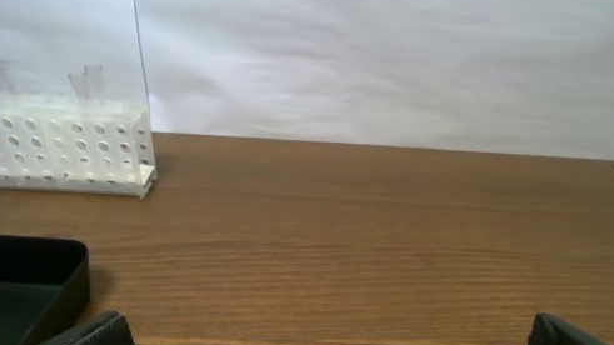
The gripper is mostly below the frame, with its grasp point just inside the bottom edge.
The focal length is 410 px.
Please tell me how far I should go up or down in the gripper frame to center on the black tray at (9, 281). 137 mm down
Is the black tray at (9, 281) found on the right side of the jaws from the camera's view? no
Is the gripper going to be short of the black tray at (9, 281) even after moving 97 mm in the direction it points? yes
